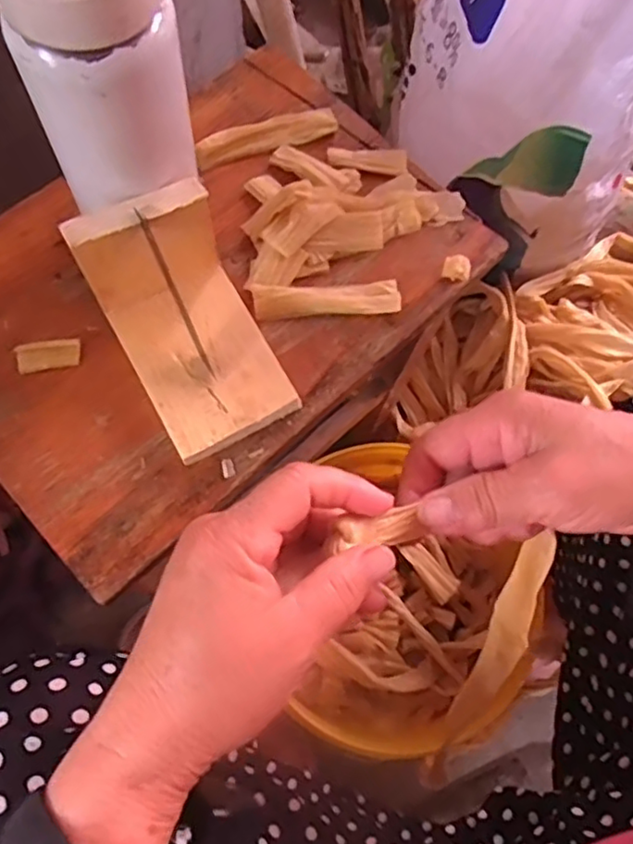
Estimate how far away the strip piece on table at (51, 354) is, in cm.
38.3
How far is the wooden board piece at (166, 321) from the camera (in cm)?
35.0
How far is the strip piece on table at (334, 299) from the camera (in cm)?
40.3
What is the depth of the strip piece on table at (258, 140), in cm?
44.0
